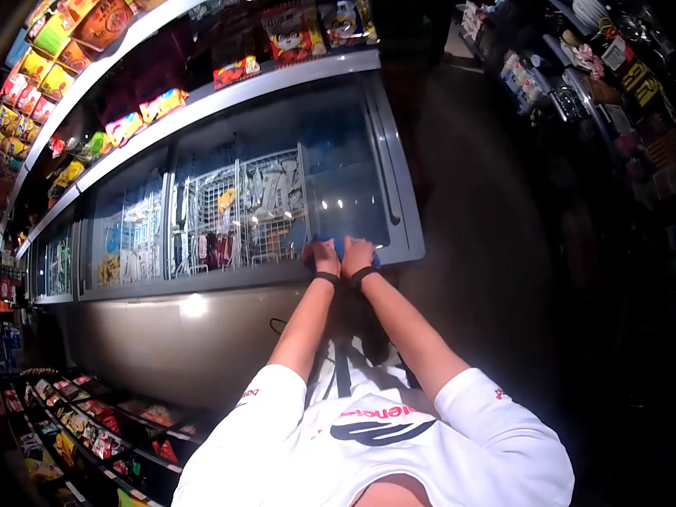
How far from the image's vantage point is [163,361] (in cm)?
179.6

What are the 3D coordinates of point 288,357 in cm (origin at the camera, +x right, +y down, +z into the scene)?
(-6.9, 14.6, 34.0)

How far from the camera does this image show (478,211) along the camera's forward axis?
4.319 ft

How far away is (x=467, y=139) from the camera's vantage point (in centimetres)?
142.6

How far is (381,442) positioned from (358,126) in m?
1.128

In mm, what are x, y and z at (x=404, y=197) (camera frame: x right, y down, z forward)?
(188, -158, 711)

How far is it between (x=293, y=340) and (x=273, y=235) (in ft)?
2.605

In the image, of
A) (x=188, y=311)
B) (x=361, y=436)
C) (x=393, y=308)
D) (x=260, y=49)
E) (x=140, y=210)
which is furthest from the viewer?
(x=188, y=311)

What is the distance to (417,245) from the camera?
698 millimetres

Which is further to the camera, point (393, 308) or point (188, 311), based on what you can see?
point (188, 311)

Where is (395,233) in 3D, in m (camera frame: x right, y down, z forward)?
(0.159, -0.056, 0.712)

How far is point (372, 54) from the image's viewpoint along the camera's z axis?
466 millimetres

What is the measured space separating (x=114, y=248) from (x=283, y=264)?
133.6 centimetres

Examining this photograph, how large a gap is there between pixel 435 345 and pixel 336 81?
1119mm

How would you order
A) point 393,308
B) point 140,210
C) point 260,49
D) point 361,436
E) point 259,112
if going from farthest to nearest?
point 140,210 > point 259,112 > point 260,49 > point 393,308 > point 361,436

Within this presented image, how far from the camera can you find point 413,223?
70.7 centimetres

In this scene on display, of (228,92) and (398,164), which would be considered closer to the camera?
(228,92)

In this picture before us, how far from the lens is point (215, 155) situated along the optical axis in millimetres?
1108

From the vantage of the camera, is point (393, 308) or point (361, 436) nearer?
point (361, 436)

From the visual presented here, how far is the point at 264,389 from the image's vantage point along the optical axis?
0.902 ft

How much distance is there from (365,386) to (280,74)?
73.9 centimetres

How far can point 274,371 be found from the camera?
0.306 metres

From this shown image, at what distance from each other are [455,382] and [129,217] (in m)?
1.702
